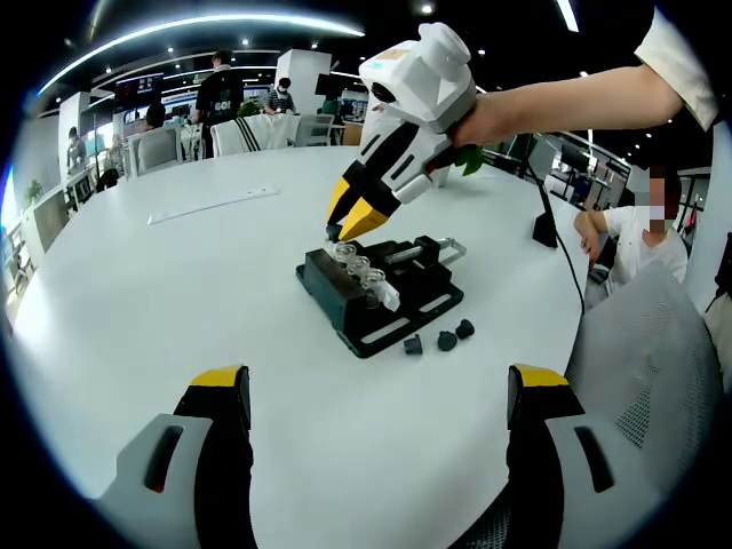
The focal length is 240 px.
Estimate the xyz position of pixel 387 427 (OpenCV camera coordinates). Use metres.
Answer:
(0.009, 0.115, 0.144)

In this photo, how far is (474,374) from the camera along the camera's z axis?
18.9 centimetres

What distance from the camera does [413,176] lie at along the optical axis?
0.182 meters

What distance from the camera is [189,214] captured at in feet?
1.203

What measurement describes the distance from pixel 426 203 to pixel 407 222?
0.144 meters

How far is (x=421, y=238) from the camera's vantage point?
0.964 ft

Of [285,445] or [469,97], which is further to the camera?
[469,97]

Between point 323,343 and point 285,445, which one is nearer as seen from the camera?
point 285,445

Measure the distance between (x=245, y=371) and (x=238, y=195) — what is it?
0.484 m

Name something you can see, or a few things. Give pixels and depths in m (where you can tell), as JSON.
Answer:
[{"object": "mesh chair", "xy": [652, 344]}, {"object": "vise", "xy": [412, 302], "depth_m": 0.255}]

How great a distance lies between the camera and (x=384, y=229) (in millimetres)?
404

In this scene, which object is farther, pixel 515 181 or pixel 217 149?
pixel 515 181

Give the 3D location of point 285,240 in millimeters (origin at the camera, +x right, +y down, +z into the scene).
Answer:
(-128, -35, 330)

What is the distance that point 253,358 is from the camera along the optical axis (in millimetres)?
173

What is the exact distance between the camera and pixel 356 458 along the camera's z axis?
0.122 m

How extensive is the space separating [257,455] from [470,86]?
30.3 cm

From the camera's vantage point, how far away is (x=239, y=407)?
0.070 m

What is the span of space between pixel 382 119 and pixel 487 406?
281 mm
